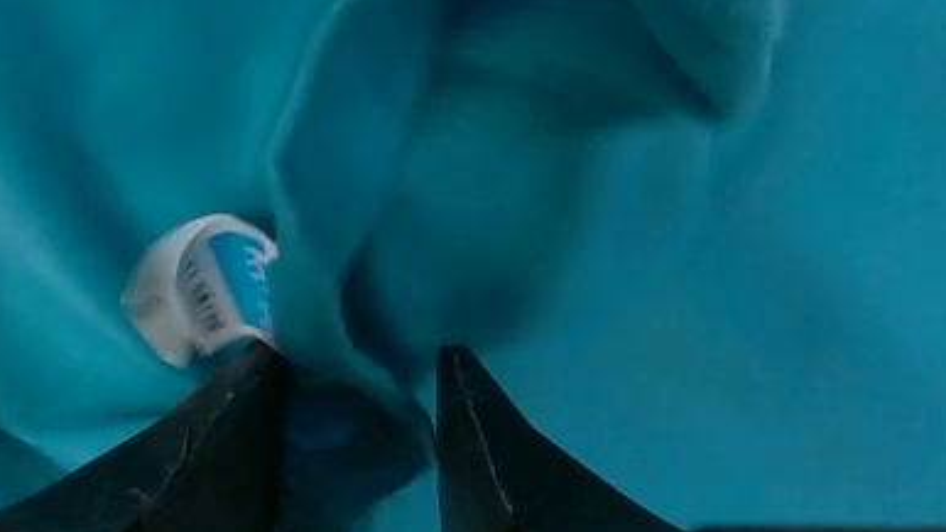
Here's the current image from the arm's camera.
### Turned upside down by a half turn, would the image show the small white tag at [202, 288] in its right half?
yes

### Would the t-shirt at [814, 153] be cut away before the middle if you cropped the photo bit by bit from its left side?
no

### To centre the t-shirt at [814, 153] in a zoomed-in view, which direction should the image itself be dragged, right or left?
left

